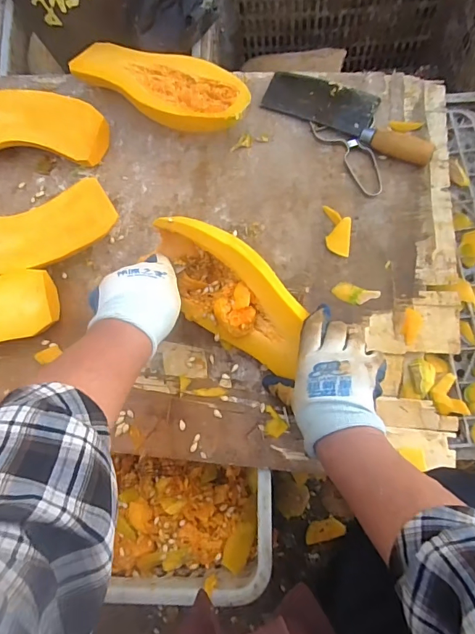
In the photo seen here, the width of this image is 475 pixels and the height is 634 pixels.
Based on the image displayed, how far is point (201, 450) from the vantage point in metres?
0.494

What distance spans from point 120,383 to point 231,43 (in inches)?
36.63

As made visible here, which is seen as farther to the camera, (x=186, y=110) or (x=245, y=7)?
(x=245, y=7)

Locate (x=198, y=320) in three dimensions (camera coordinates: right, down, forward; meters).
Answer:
(-0.050, 0.004, 0.521)

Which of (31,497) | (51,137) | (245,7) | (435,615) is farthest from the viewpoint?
(245,7)

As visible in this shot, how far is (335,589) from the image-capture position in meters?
0.693

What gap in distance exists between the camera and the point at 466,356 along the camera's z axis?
53.7cm

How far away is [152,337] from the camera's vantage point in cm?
39.6

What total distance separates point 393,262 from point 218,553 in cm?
45.4

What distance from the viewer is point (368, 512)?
0.331 metres

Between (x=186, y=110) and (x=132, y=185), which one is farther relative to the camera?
(x=132, y=185)

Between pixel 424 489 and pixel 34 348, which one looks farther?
pixel 34 348

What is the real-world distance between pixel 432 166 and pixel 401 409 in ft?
1.185

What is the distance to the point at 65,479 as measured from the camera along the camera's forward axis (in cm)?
25.7

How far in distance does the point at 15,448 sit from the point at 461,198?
2.080 feet

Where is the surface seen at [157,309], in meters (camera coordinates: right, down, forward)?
(-0.081, -0.007, 0.413)

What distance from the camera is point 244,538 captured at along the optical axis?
550 mm

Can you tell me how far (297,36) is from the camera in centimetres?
91.7

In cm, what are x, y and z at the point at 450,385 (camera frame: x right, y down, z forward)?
(27.0, 8.7, 51.6)

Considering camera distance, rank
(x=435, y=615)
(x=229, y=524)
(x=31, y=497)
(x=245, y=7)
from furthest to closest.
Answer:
(x=245, y=7)
(x=229, y=524)
(x=435, y=615)
(x=31, y=497)

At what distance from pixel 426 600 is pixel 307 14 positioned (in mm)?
1018

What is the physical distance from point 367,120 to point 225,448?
516 millimetres

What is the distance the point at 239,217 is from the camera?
595mm
